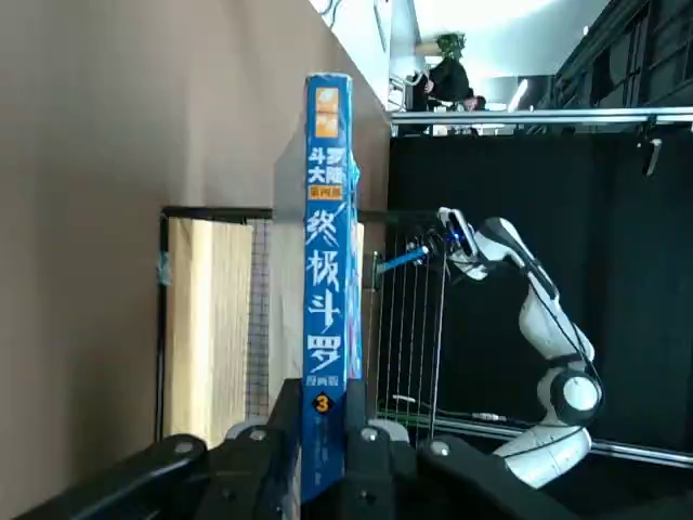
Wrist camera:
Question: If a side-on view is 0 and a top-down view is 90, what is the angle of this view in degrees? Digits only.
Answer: 14

